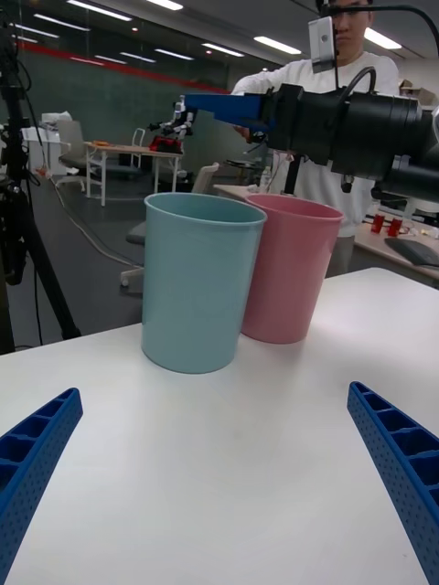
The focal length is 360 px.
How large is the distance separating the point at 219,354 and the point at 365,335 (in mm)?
309

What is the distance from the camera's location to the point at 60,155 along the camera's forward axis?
171.80 inches

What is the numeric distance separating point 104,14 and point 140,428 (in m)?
5.755

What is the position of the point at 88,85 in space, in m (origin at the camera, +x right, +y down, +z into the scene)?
(-1.764, -2.841, 4.838)

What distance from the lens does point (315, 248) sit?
48.8cm

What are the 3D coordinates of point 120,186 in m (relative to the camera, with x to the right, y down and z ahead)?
(-1.372, -1.522, 5.026)

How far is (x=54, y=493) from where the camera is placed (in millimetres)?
286

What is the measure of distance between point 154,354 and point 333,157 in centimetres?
30.9

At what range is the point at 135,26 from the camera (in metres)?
4.731

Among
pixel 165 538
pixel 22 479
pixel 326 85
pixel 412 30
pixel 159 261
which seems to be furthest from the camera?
pixel 412 30

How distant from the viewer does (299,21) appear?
4.572 m

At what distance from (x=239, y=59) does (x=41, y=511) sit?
6.350m

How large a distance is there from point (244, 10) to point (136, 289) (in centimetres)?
410.5

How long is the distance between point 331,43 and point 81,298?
215.4cm

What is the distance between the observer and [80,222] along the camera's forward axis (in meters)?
3.656

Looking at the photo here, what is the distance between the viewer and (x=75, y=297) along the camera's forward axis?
2275mm

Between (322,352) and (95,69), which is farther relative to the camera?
(95,69)

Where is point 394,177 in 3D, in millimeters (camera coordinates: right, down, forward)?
(177, -117, 357)

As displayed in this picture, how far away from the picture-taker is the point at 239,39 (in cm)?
508.1

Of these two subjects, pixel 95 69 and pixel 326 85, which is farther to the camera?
pixel 95 69

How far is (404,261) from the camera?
1.418 meters

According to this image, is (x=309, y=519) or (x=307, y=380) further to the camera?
(x=307, y=380)

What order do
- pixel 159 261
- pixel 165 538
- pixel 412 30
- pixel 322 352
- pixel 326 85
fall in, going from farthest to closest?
pixel 412 30 → pixel 326 85 → pixel 322 352 → pixel 159 261 → pixel 165 538
